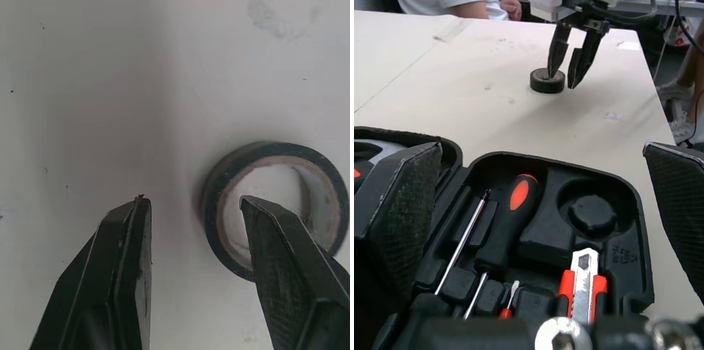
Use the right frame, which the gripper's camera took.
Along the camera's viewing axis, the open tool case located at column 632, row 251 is 0.197m out.
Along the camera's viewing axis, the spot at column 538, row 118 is 0.362m out.
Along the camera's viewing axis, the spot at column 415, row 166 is 0.075m out.
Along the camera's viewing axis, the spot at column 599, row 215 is 0.231m out.
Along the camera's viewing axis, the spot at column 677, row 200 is 0.078m out.
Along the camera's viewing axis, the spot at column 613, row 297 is 0.173m out.
